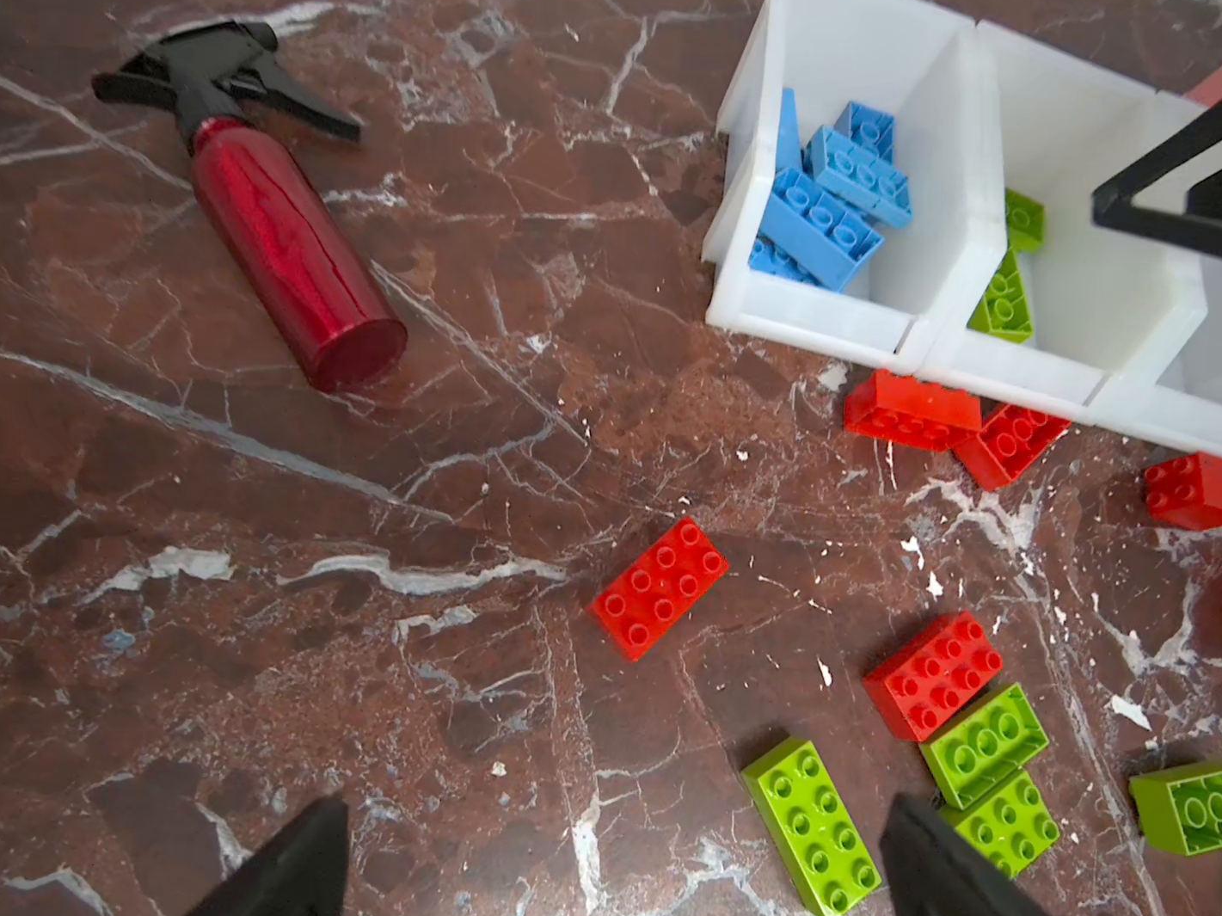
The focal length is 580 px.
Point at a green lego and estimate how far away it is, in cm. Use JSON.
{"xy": [992, 738], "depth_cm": 29.5}
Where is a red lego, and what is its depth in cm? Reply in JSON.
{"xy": [947, 663], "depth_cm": 29.0}
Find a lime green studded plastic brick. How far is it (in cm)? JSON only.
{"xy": [832, 871], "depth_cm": 25.4}
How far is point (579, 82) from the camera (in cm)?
35.3
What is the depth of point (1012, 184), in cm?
39.8
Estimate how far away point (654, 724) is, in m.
0.273
